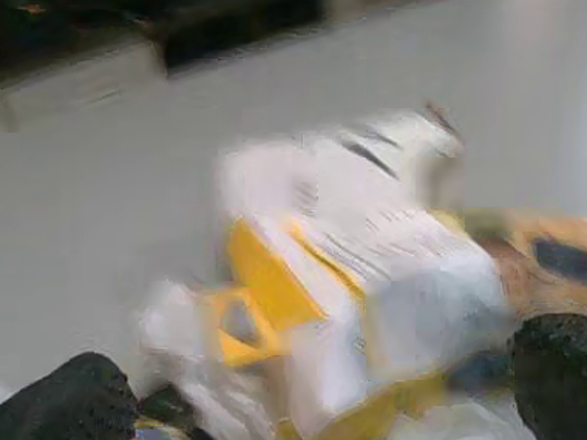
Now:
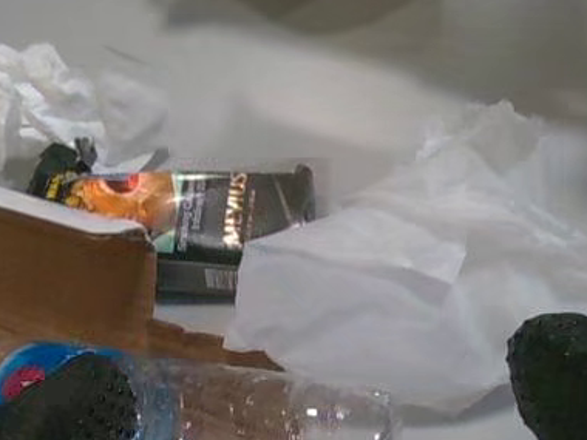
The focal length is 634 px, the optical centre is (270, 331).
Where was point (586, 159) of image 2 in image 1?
out of view
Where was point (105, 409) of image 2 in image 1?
on the gripper
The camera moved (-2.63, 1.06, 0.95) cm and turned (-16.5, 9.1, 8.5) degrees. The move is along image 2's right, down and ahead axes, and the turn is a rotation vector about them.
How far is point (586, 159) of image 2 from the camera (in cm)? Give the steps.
Same point in image 1: out of view, so can't triangulate
Estimated depth ≈ 23.1 cm
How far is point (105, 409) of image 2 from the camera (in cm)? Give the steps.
Same point in image 1: it moves with the camera, so can't triangulate
Estimated depth ≈ 9.2 cm
